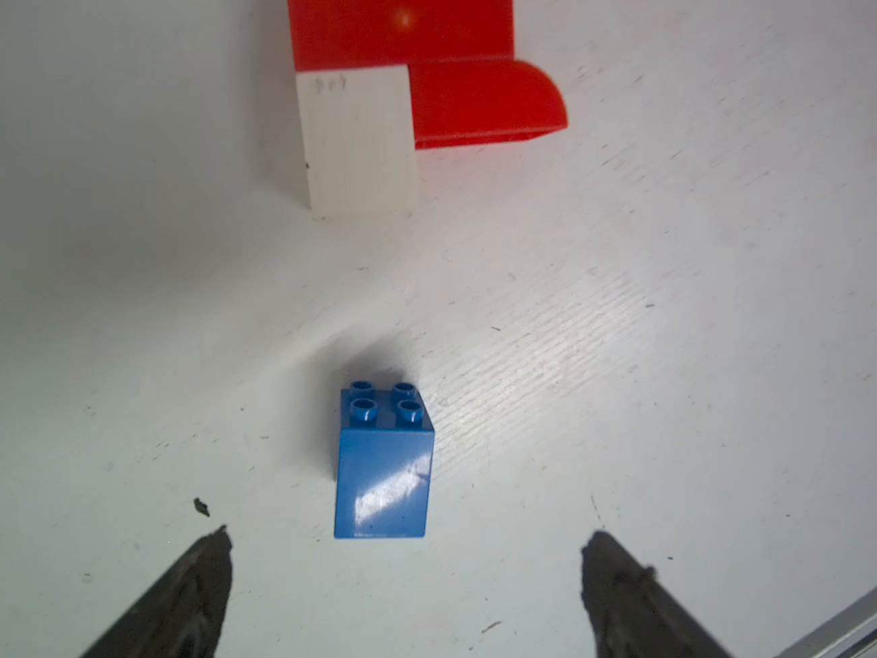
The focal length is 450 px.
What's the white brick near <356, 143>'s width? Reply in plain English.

For the white brick near <356, 143>, the width is 0.032 m.

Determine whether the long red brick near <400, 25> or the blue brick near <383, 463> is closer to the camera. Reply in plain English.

In the comparison between the long red brick near <400, 25> and the blue brick near <383, 463>, the closer to the camera is the long red brick.

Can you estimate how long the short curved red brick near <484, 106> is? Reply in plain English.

A ruler laid along the short curved red brick near <484, 106> would read about 0.045 m.

